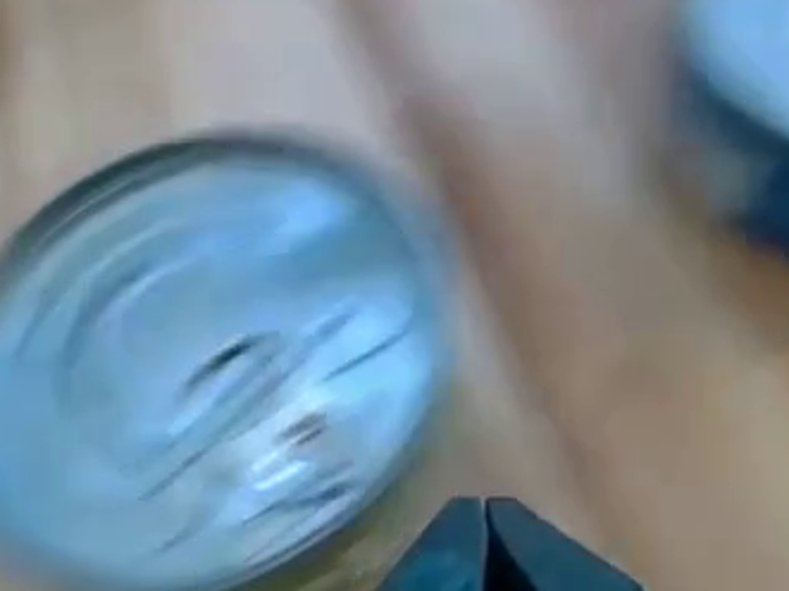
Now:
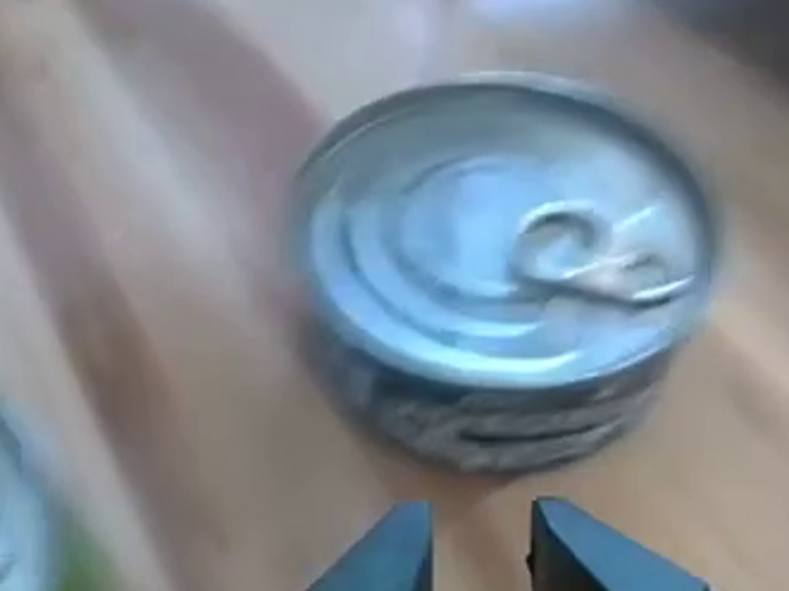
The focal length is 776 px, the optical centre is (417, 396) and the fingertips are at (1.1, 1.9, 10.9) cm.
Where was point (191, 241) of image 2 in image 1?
[515, 52]
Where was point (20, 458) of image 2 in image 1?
[401, 234]
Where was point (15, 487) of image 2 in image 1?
[400, 258]
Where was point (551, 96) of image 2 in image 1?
out of view
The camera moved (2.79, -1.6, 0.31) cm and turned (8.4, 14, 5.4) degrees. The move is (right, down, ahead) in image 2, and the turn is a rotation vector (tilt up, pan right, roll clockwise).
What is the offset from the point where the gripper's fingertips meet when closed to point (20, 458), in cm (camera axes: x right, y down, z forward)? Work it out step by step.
In image 1: (401, 234)
Lens distortion: small
With the camera's turn undone = (401, 234) rotated by (-8.4, -14, -5.4) degrees = (198, 358)
Parallax in x = 198 - 20 = 178 px
Pixels from centre = 198 - 417 = -219 px
Depth = (focal length * move right - pixels from centre * move ahead) / parallax = (776 * 2.79 - (-219) * 0.31) / 178 = (2165.04 - (-67.89)) / 178 = 2232.93 / 178 = 12.5 cm
Right of the camera = (x - centre x) * depth / focal length = (20 - 417) * 12.5 / 776 = -6.4 cm
Down from the camera = (y - centre y) * depth / focal length = (458 - 396) * 12.5 / 776 = 1.0 cm
From the fingertips = (right, down, depth) - fingertips = (-6.4, 1.0, 12.5) - (1.1, 1.9, 10.9) = (-7.5, -0.9, 1.6) cm
Is that point where the fingertips would close? no
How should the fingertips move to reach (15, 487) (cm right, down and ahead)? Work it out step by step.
In image 1: (400, 258)
Lens distortion: small
With the camera's turn undone = (400, 258) rotated by (-8.4, -14, -5.4) degrees = (199, 382)
Parallax in x = 199 - 15 = 184 px
Pixels from centre = 199 - 417 = -218 px
Depth = (focal length * move right - pixels from centre * move ahead) / parallax = (776 * 2.79 - (-218) * 0.31) / 184 = (2165.04 - (-67.58)) / 184 = 2232.62 / 184 = 12.1 cm
Right of the camera = (x - centre x) * depth / focal length = (15 - 417) * 12.1 / 776 = -6.3 cm
Down from the camera = (y - centre y) * depth / focal length = (487 - 396) * 12.1 / 776 = 1.4 cm
From the fingertips = (right, down, depth) - fingertips = (-6.3, 1.4, 12.1) - (1.1, 1.9, 10.9) = (-7.4, -0.5, 1.2) cm
Is that point where the fingertips would close? no
